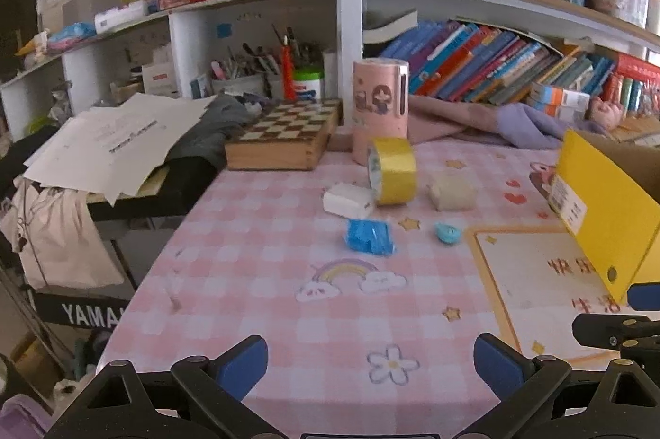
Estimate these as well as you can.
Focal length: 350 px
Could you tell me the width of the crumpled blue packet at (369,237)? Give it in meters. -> ~0.049 meters.
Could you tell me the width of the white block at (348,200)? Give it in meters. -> ~0.062 meters.
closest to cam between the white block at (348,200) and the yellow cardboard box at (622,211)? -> The yellow cardboard box.
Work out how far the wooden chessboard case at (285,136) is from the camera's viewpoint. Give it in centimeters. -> ~52.3 centimeters.
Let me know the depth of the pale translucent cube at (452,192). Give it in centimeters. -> ~43.3 centimeters.
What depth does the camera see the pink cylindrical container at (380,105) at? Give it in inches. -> ~18.7 inches.
